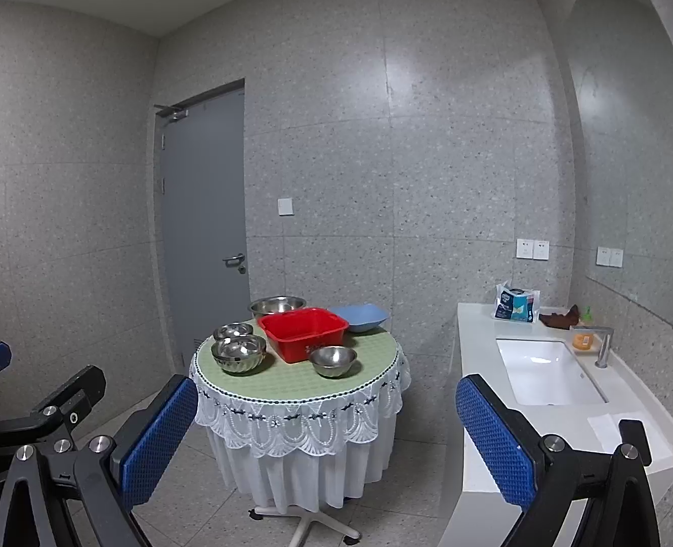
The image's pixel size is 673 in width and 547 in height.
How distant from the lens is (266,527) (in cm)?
98.4

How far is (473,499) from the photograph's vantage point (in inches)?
15.73

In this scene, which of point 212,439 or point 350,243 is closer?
point 212,439

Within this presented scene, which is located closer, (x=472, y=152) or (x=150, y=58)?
(x=472, y=152)

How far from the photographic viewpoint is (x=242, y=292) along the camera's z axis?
1817mm

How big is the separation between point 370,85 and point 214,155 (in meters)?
0.999

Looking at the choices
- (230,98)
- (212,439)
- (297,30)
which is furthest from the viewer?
(230,98)

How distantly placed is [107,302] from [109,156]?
37.87 inches

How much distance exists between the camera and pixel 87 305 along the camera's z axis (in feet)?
4.824

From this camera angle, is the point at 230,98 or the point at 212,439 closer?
the point at 212,439

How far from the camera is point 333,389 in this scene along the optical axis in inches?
25.34

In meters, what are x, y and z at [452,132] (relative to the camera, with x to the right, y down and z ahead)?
(0.529, -0.646, 1.249)

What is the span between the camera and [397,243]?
144.3cm

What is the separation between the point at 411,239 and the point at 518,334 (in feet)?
2.124

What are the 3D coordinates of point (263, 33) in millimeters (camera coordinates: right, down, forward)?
(-418, -1430, 1405)

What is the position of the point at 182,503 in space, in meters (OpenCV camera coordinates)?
(-0.732, 1.094, 1.048)

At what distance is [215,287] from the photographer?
1.883 meters

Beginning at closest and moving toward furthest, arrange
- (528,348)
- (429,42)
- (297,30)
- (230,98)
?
(528,348)
(429,42)
(297,30)
(230,98)

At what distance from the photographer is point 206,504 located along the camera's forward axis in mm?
1069

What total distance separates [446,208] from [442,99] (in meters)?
0.523

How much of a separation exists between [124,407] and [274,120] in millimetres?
2132

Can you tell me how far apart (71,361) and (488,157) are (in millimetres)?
2534

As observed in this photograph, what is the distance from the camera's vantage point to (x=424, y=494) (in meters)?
1.161
